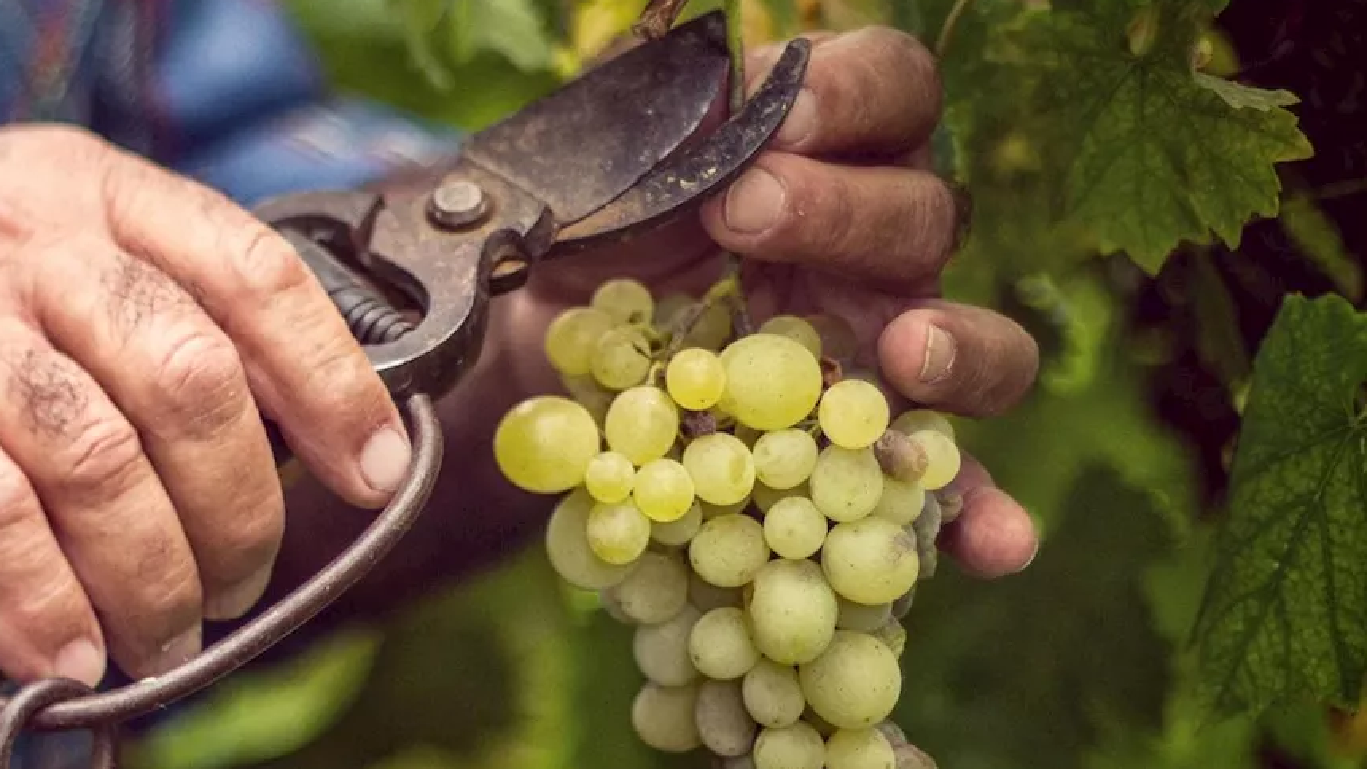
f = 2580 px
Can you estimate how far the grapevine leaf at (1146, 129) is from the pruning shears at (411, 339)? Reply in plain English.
Straight-line distance, the pruning shears at (411, 339) to the grapevine leaf at (1146, 129): 14.5 centimetres.
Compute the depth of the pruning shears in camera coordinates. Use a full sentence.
The depth of the pruning shears is 49.6 centimetres.
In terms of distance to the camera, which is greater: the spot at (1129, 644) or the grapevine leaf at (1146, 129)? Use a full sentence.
In terms of distance to the camera, between the spot at (1129, 644) and the grapevine leaf at (1146, 129) the larger belongs to the spot at (1129, 644).
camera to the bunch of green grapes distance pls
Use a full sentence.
The depth of the bunch of green grapes is 48.0 centimetres.
